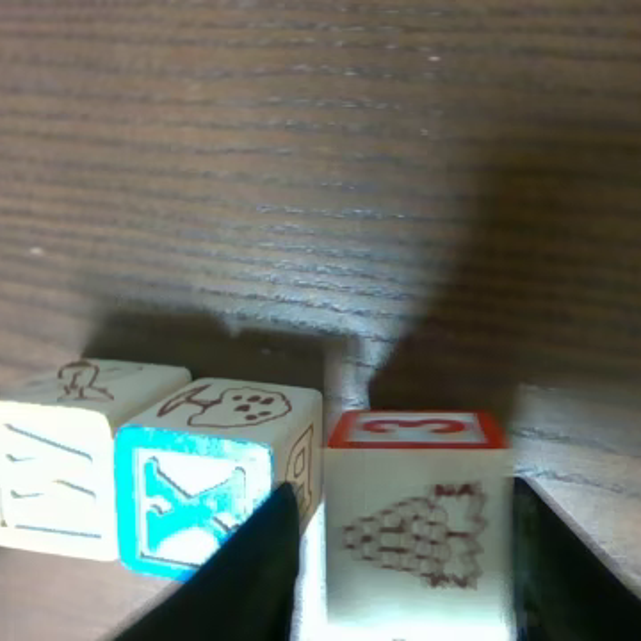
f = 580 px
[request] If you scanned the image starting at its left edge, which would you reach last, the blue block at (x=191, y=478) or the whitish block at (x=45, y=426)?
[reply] the blue block
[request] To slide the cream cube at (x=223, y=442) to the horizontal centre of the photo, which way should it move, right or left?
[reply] right
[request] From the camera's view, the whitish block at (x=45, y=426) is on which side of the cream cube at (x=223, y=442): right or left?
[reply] left
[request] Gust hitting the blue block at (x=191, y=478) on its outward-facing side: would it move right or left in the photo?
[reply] right
